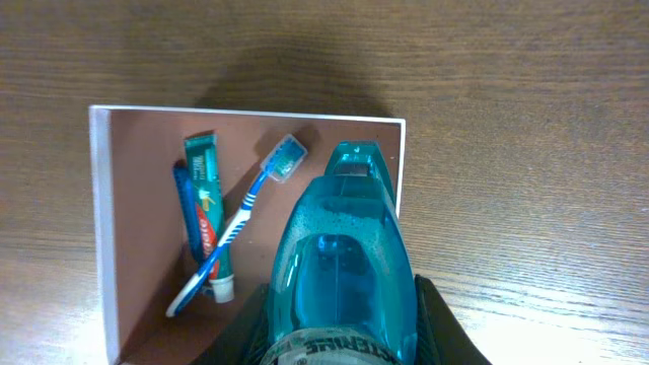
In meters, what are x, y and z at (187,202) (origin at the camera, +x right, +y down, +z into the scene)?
(-0.117, 0.018, 0.285)

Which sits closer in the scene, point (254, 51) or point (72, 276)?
point (254, 51)

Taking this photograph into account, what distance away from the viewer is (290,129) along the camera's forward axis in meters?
0.27

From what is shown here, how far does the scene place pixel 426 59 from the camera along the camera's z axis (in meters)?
0.24

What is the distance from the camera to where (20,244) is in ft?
1.16

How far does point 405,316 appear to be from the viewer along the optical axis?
0.07 metres

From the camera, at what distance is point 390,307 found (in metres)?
0.07

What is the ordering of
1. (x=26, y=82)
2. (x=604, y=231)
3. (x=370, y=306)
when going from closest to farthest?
(x=370, y=306) < (x=604, y=231) < (x=26, y=82)

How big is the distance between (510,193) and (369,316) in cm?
21.5

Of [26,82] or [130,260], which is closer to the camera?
[130,260]

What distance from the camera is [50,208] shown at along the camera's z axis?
1.109ft

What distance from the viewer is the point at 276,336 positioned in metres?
0.07

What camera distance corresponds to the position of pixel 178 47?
28.5 cm

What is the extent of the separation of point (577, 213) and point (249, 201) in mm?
246

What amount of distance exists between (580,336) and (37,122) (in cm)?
52.0

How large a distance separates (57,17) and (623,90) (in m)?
0.47

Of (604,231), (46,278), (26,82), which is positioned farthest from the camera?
(46,278)

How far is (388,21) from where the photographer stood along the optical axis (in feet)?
0.81

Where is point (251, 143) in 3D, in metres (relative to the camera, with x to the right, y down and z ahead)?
(-0.059, -0.032, 0.279)

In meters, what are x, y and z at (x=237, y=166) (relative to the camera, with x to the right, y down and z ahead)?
(-0.072, -0.013, 0.284)

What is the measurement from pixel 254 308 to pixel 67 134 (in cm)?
34.9

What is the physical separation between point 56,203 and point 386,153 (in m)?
0.34

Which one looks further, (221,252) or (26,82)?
(26,82)
